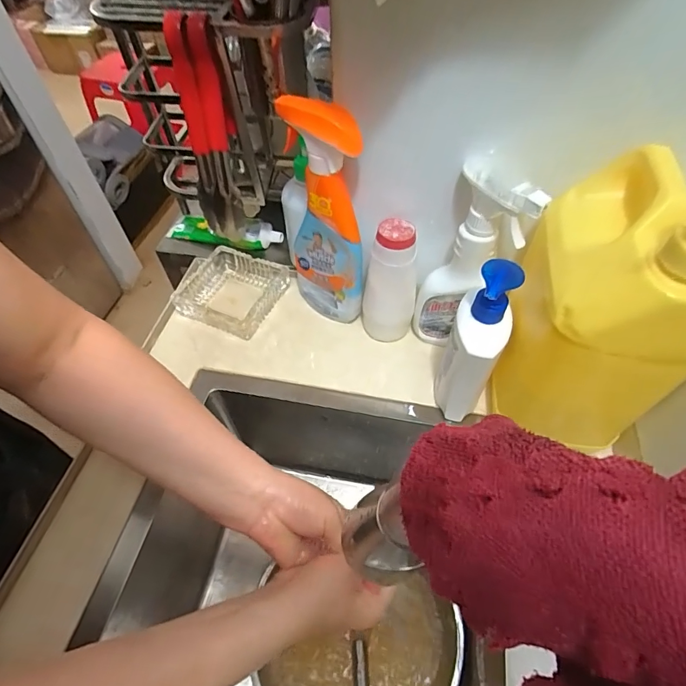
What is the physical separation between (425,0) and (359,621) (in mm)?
468

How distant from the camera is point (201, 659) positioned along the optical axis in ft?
0.933

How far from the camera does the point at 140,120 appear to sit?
208.9 cm

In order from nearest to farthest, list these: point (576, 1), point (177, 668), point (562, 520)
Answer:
point (562, 520) < point (177, 668) < point (576, 1)

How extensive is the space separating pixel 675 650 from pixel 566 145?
53.7cm

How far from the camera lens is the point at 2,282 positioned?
0.274 metres

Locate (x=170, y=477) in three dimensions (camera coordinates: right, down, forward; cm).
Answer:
(-14.0, 11.0, 33.9)

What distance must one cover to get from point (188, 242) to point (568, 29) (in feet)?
1.831

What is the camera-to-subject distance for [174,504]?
0.989m

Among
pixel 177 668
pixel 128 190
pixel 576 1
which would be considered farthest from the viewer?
pixel 128 190

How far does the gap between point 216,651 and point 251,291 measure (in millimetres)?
447

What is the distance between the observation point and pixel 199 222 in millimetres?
705

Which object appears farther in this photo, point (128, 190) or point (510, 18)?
point (128, 190)

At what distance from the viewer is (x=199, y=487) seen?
34.1 cm

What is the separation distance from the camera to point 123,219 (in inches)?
69.09

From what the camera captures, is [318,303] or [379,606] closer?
[379,606]

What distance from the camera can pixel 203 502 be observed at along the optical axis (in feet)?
1.125

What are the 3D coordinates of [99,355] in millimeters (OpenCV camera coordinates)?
(-191, 11, 333)

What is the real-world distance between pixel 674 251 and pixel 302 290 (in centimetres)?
42.6

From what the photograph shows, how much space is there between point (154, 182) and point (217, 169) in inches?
57.03

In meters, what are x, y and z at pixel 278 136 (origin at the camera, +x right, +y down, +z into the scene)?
(-0.086, -0.274, 0.570)

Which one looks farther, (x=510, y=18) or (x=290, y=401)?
(x=290, y=401)

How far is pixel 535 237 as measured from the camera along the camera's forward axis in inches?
16.04
